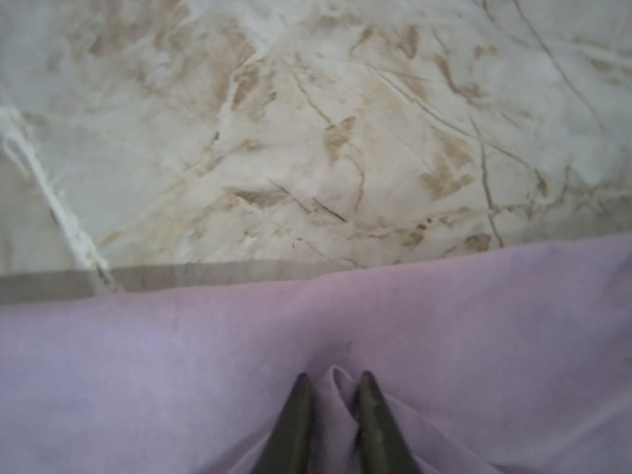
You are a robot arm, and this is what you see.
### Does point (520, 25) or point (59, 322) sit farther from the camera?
point (520, 25)

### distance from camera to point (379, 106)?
12.0 centimeters

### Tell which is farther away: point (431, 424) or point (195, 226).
point (195, 226)

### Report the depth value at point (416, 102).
12.0 centimeters

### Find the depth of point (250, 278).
10.9 centimeters

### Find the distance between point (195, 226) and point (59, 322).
5.0 centimeters

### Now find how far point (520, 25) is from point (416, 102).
7.1 centimeters

